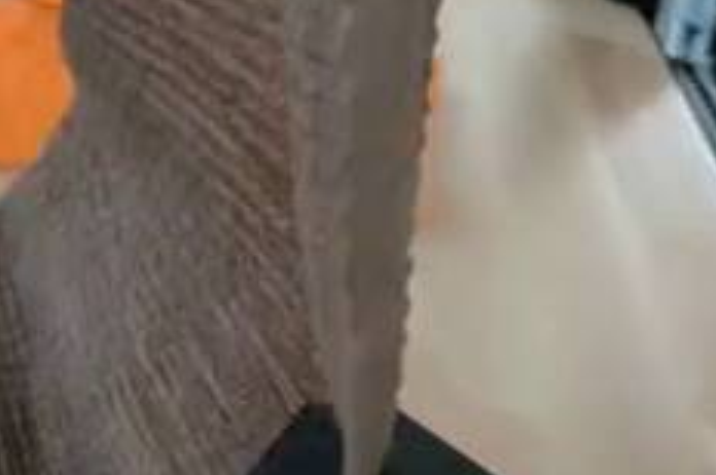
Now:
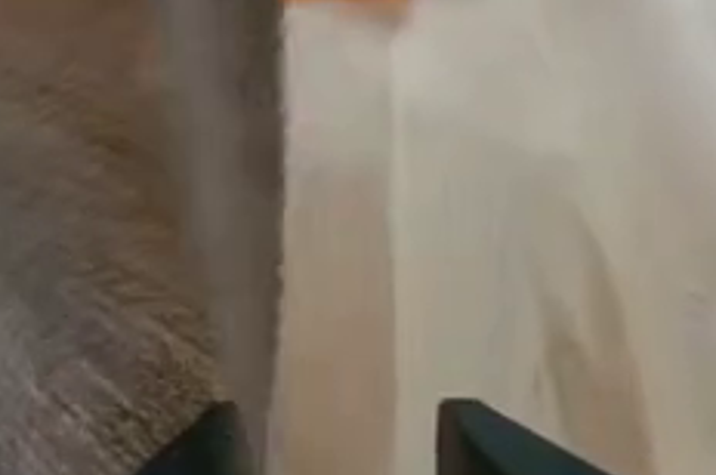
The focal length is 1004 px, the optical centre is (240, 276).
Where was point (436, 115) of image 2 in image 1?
[418, 353]
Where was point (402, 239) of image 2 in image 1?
out of view
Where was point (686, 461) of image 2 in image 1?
out of view
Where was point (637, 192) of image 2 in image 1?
[593, 468]
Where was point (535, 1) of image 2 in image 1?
[511, 253]
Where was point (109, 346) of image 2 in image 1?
out of view
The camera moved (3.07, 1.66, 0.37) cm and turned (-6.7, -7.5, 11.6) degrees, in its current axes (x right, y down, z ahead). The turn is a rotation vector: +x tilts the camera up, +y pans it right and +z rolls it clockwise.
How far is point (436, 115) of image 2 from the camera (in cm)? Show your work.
Match in image 1: (418, 353)
Lens distortion: small
Without the rotation = (418, 353) rotated by (6.7, 7.5, -11.6) degrees = (557, 184)
Disparity in x = 557 - 436 = 121 px
Pixels from centre = 557 - 240 = 317 px
Depth = (focal length * move right - pixels from centre * move ahead) / disparity = (1004 * 3.07 - 317 * 0.37) / 121 = (3082.28 - 117.29) / 121 = 2964.99 / 121 = 24.5 cm
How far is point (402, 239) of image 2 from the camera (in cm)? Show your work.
Match in image 1: out of view, so can't triangulate
Depth ~ 21.1 cm
